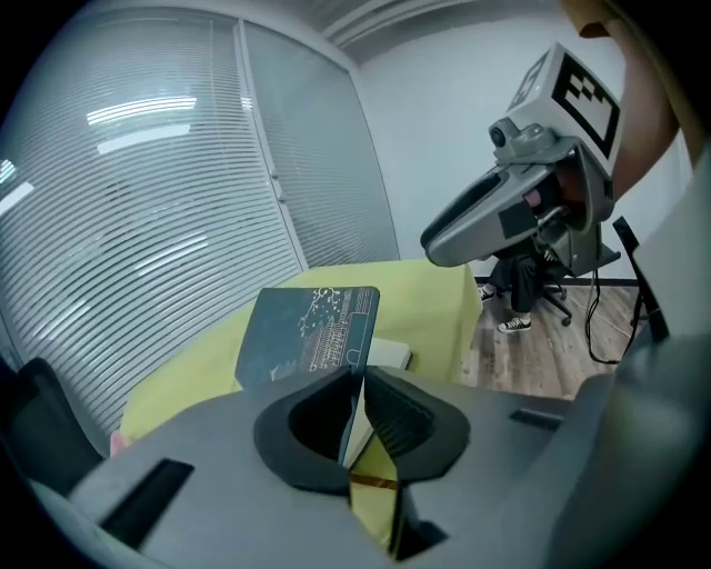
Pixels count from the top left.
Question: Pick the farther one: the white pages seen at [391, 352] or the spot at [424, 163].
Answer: The spot at [424, 163].

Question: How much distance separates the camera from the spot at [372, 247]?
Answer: Roughly 48.4 inches.

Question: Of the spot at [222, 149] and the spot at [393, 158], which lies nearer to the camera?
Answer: The spot at [222, 149].

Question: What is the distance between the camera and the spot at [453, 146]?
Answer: Roughly 40.3 inches.

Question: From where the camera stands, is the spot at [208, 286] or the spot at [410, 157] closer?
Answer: The spot at [208, 286].

